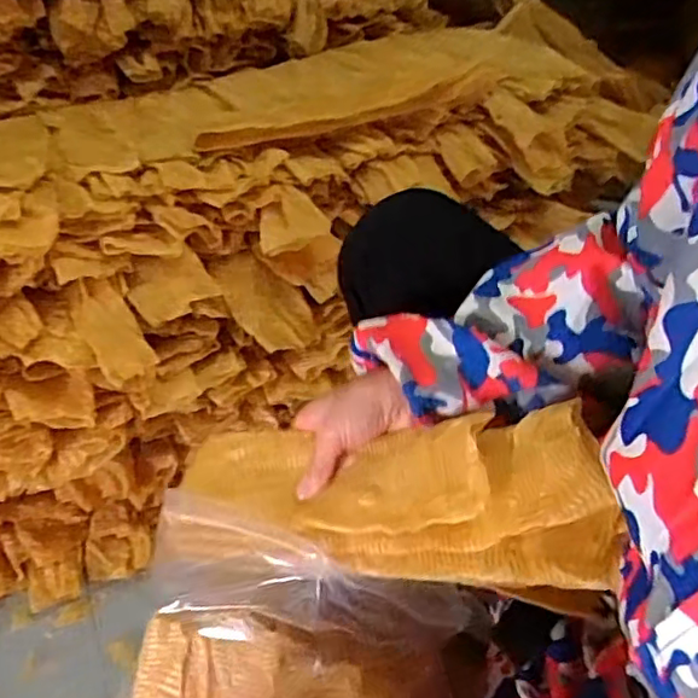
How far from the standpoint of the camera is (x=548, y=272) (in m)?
0.465

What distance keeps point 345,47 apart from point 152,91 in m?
0.279

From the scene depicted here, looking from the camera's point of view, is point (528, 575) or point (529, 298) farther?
point (529, 298)

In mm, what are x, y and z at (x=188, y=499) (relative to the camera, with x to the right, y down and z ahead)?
(-117, 110, 510)

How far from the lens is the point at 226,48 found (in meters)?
0.964

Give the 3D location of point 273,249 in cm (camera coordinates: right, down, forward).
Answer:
(-7.7, -10.1, 70.7)

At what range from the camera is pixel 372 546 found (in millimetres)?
445

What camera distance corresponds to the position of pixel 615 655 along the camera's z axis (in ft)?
1.425

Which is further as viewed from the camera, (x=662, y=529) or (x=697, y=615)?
(x=662, y=529)

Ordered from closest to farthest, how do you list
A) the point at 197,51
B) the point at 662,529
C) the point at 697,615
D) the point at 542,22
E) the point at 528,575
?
the point at 697,615
the point at 662,529
the point at 528,575
the point at 197,51
the point at 542,22

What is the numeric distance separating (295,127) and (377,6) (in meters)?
0.396

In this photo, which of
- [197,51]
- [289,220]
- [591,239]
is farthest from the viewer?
[197,51]

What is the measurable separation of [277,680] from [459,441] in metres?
0.202

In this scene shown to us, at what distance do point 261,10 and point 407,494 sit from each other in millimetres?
781

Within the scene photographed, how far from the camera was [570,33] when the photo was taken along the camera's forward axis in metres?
1.088

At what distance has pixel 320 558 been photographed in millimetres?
458

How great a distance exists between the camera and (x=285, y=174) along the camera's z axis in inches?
28.77

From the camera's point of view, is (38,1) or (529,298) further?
(38,1)

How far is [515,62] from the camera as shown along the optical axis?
2.912ft

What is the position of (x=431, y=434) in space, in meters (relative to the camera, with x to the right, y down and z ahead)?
(0.054, 0.055, 0.450)

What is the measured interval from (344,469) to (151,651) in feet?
0.625

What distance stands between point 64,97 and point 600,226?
759 mm

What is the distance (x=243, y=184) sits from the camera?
0.703m
